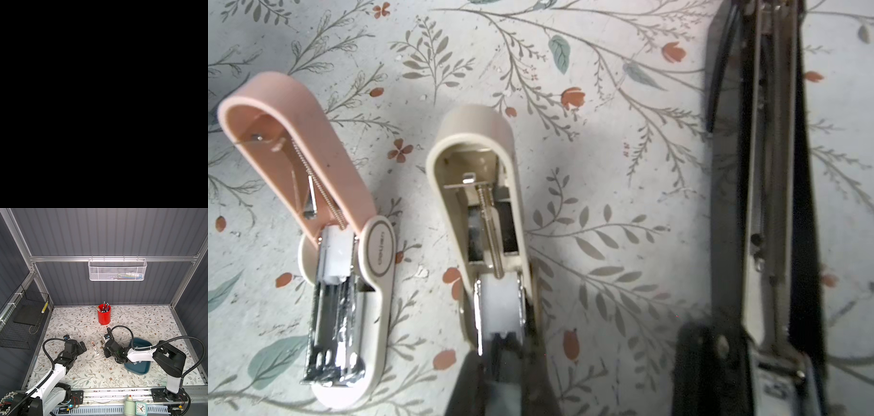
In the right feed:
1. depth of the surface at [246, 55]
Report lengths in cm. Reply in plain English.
In camera coordinates, the surface at [246, 55] has a depth of 17.4 cm.
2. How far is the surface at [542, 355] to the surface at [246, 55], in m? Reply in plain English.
The actual distance between the surface at [542, 355] and the surface at [246, 55] is close to 0.234 m.
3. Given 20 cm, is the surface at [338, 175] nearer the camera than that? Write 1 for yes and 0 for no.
1
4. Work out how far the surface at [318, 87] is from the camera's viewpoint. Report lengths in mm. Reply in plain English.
The surface at [318, 87] sits 165 mm from the camera.
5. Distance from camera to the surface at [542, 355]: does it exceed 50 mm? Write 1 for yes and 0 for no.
1
